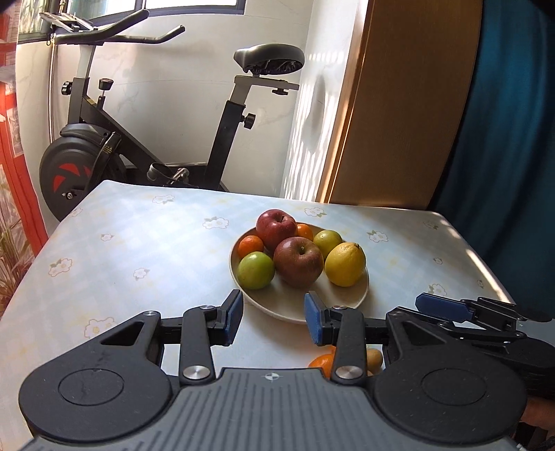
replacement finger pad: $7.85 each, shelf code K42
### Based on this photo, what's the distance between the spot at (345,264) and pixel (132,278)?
28.9 cm

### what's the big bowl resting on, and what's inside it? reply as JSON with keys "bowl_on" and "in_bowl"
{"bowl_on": "white table", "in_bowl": "fruit"}

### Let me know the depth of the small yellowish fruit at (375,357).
24.5 cm

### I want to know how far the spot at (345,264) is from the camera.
32.7 cm

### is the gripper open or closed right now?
The gripper is open, with its fingers spread apart.

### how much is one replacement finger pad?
One replacement finger pad costs $7.85.

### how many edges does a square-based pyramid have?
A square-based pyramid has 8 edges.

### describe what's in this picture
A black gripper reaches over a white table with a bowl of assorted fruit and a few loose pieces near its fingers, with an exercise bike behind the table and a dark teal curtain to the right.

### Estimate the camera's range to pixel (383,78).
42.6 cm

